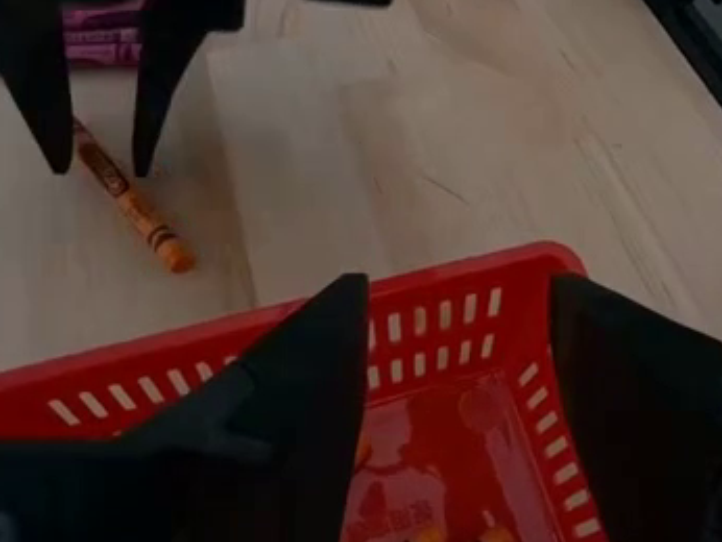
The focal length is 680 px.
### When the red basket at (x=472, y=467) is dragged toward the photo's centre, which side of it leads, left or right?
left

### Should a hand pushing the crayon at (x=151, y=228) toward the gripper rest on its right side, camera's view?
no

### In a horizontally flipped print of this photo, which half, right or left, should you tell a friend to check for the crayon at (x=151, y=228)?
right

